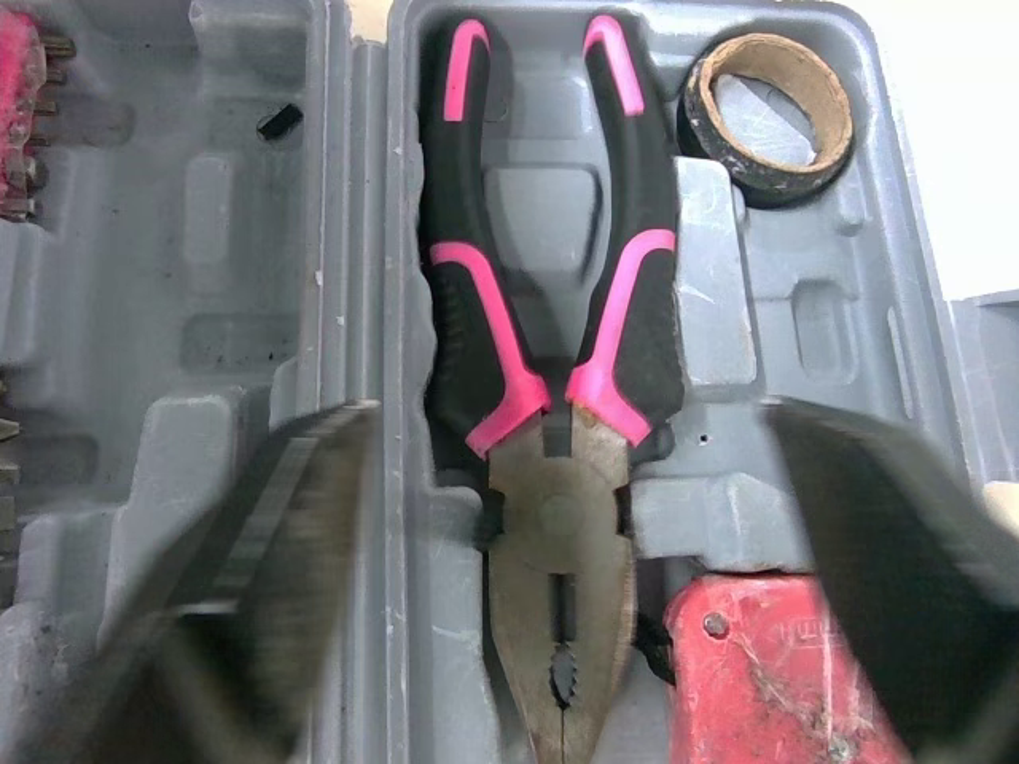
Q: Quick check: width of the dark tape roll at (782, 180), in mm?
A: About 42 millimeters.
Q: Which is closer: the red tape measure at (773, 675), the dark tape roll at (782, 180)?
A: The red tape measure is nearer.
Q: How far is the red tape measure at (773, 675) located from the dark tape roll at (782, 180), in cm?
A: 10.6 centimeters
